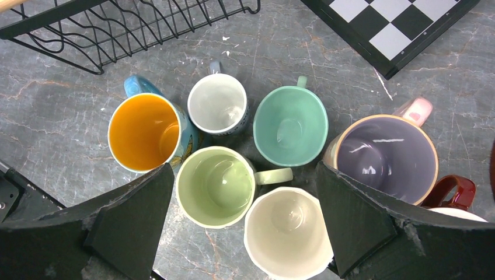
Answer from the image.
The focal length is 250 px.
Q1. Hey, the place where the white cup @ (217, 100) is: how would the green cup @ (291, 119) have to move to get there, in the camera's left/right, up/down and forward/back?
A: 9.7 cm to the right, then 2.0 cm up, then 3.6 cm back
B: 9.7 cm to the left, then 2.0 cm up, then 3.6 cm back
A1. B: 9.7 cm to the left, then 2.0 cm up, then 3.6 cm back

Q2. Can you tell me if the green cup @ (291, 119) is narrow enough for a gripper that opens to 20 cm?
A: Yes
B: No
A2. A: Yes

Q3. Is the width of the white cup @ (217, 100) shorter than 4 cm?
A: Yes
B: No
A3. B: No

